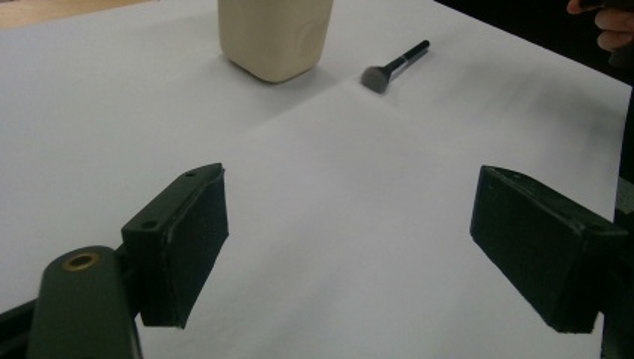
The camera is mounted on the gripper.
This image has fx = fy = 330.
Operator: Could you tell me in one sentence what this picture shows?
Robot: Two dark gripper jaws reach over a pale tabletop where a beige container, cut off by the top of the photo, stands near a small black-handled brush.
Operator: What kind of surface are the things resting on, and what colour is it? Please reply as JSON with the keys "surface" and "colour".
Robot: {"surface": "flat tabletop", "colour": "white or pale grey"}
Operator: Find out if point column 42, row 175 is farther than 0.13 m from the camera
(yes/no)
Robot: yes
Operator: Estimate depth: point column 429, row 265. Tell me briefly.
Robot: Maybe 0.207 m.
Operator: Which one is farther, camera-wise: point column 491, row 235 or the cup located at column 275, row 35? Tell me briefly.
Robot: I'd go with the cup located at column 275, row 35.
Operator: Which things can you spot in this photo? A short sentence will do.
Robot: I can see a beige container, a brush with a dark handle, two black gripper jaws and part of someone's hand.
